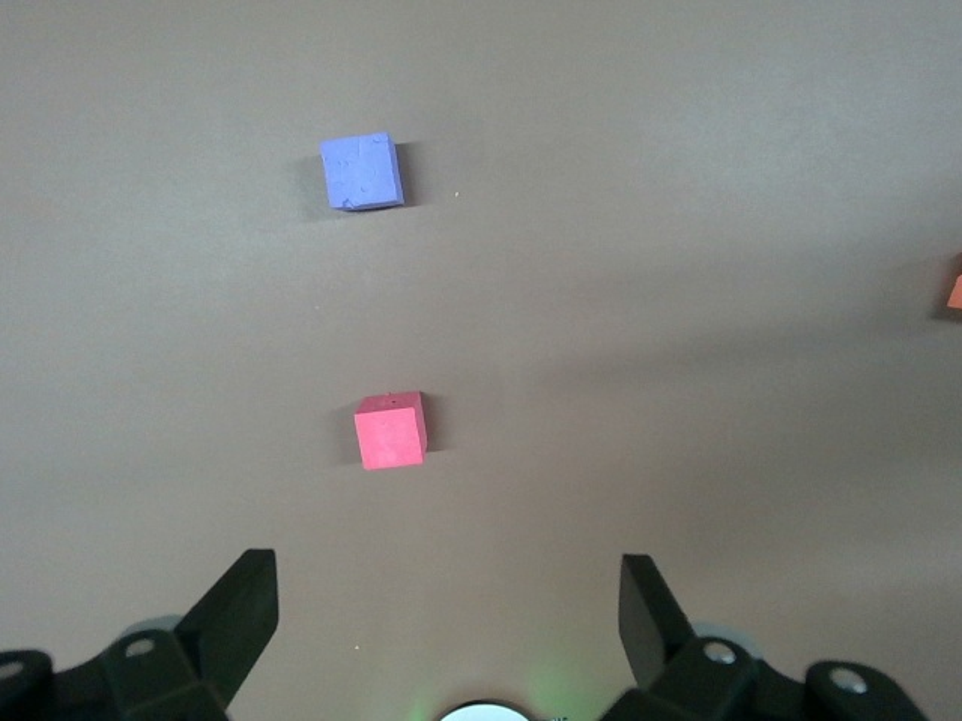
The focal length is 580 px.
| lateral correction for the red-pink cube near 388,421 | left: 8.5 centimeters |
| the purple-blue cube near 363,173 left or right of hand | left |
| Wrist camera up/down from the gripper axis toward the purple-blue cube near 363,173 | up |
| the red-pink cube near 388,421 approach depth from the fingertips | 40.3 centimeters |
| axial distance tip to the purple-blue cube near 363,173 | 37.4 centimeters |
